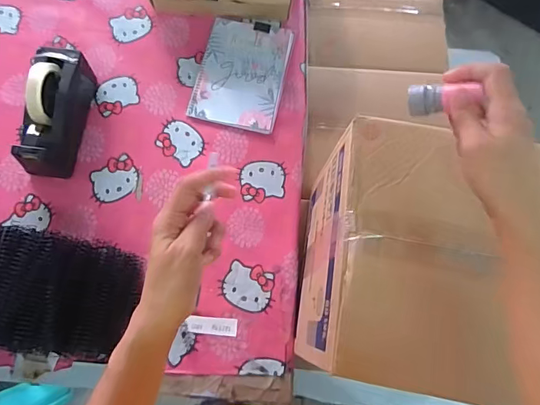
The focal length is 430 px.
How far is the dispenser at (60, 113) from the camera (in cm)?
70.7
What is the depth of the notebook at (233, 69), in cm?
79.7
